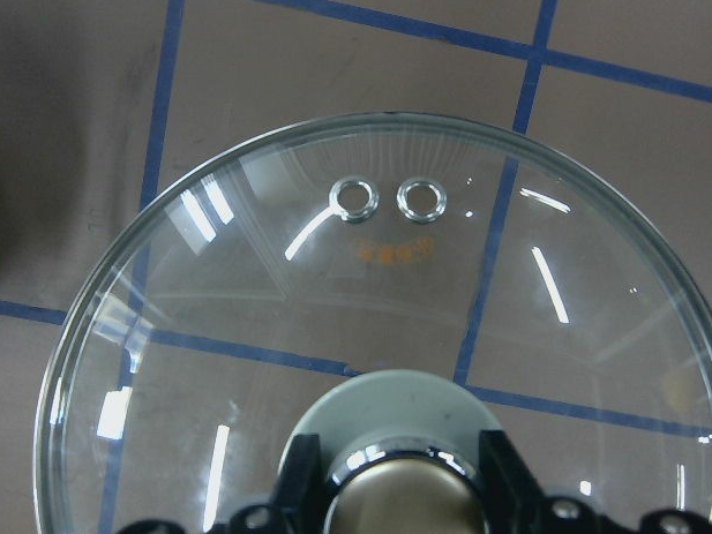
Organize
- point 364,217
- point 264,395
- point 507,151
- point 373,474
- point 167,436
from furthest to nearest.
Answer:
point 264,395
point 167,436
point 364,217
point 507,151
point 373,474

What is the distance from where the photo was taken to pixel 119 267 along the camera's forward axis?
0.192 metres

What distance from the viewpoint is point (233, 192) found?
0.209 m

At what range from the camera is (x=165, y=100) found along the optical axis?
1.144 ft

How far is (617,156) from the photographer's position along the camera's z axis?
1.191 ft

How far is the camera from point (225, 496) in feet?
1.163

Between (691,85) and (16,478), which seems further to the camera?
(16,478)

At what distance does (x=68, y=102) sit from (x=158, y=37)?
73 mm

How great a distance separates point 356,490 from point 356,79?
28.4 centimetres

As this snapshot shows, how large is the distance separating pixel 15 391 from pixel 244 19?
12.02 inches

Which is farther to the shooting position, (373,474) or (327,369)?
(327,369)

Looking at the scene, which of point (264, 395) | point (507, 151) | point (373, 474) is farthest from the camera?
point (264, 395)

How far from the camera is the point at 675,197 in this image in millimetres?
369

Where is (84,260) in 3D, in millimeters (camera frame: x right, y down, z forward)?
(-186, -5, 367)

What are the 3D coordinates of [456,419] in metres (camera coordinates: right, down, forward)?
(0.028, 0.042, 0.148)

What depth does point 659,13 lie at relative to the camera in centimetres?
34.6

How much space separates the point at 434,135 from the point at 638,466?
0.913 ft

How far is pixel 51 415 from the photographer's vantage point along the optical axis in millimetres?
188

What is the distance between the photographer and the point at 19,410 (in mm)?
386

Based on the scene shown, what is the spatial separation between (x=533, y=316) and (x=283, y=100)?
0.220 m

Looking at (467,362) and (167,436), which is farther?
(467,362)

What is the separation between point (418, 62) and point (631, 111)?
149 millimetres

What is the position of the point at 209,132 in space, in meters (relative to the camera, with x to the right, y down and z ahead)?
(-0.097, -0.089, 0.353)
